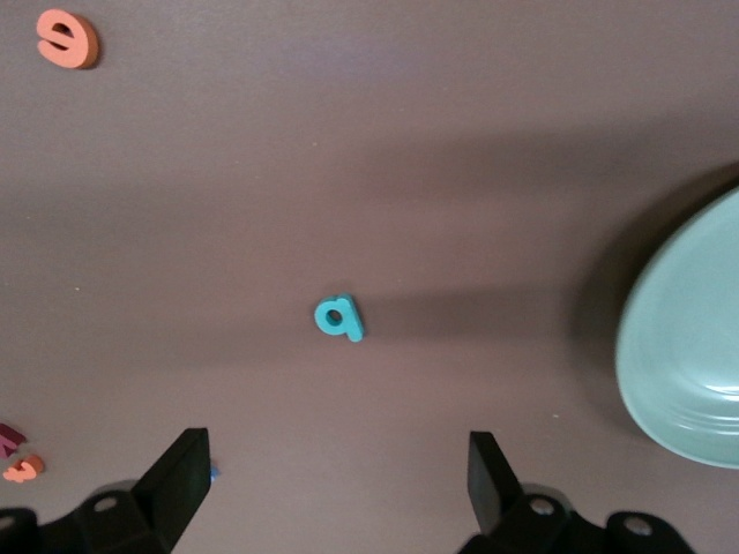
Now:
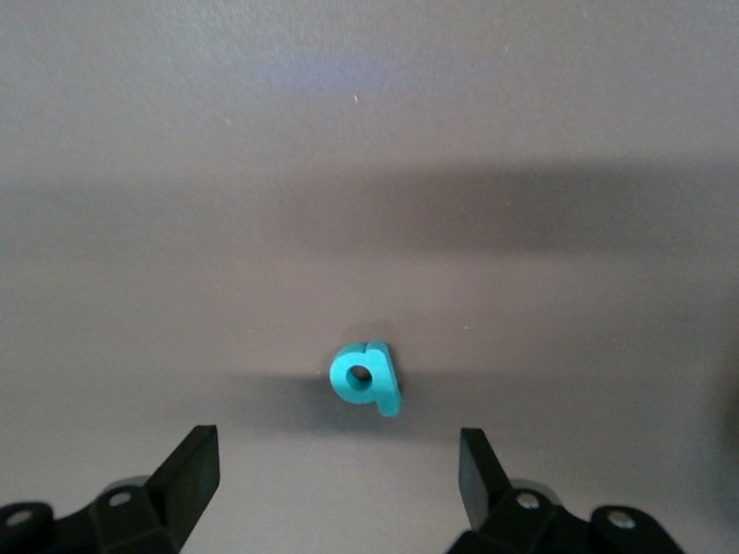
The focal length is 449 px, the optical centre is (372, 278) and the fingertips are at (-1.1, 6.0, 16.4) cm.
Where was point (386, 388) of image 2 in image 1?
[351, 322]
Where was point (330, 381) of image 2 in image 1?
[315, 320]
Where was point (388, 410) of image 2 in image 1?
[355, 337]
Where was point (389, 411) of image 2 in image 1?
[356, 338]
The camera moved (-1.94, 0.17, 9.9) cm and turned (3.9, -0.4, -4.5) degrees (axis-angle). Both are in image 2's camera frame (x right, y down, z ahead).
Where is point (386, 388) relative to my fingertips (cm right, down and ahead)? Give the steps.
Same point in image 1: (351, 322)
Lens distortion: small
Without the rotation = (351, 322) rotated by (-3.9, 0.4, 4.5) degrees = (349, 351)
Disparity in x = 349 - 386 = -37 px
Pixels from centre = 349 - 372 = -23 px
Depth = (focal length * move right - pixels from centre * move ahead) / disparity = (449 * (-1.94) - (-23) * 9.9) / (-37) = (-871.06 - (-227.7)) / (-37) = -643.36 / (-37) = 17.4 cm
Right of the camera = (x - centre x) * depth / focal length = (386 - 372) * 17.4 / 449 = 0.5 cm
Down from the camera = (y - centre y) * depth / focal length = (388 - 278) * 17.4 / 449 = 4.3 cm
From the fingertips = (right, down, depth) - fingertips = (0.5, 4.3, 17.4) - (-1.1, 6.0, 16.4) = (1.6, -1.7, 1.0) cm
Between the fingers? maybe
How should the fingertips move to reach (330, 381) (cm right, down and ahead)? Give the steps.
Same point in image 1: (315, 320)
Lens distortion: small
Without the rotation = (315, 320) rotated by (-3.9, 0.4, 4.5) degrees = (313, 346)
Disparity in y = 346 - 381 = -35 px
Pixels from centre = 346 - 278 = 68 px
Depth = (focal length * move down - pixels from centre * move ahead) / disparity = (449 * 0.17 - 68 * 9.9) / (-35) = (76.33 - 673.2) / (-35) = -596.87 / (-35) = 17.1 cm
Right of the camera = (x - centre x) * depth / focal length = (330 - 372) * 17.1 / 449 = -1.6 cm
Down from the camera = (y - centre y) * depth / focal length = (381 - 278) * 17.1 / 449 = 3.9 cm
From the fingertips = (right, down, depth) - fingertips = (-1.6, 3.9, 17.1) - (-1.1, 6.0, 16.4) = (-0.5, -2.1, 0.7) cm
Between the fingers? no
